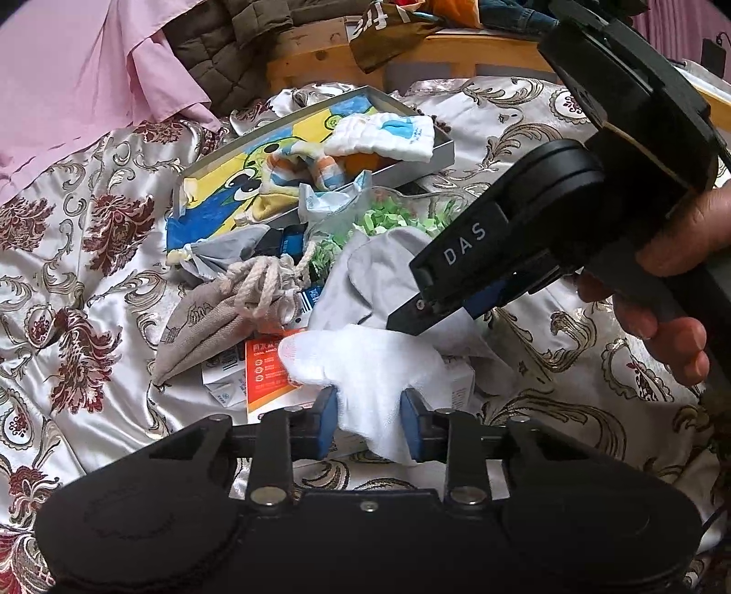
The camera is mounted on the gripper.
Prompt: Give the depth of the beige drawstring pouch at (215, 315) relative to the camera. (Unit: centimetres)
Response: 20.8 cm

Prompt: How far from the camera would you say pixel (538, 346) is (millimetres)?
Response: 238 mm

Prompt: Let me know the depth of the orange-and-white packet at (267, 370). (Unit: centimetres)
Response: 19.6 cm

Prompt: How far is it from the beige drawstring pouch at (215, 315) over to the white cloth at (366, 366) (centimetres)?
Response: 11.4 cm

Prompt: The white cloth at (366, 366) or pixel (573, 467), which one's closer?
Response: pixel (573, 467)

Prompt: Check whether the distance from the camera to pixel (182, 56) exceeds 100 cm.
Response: nope

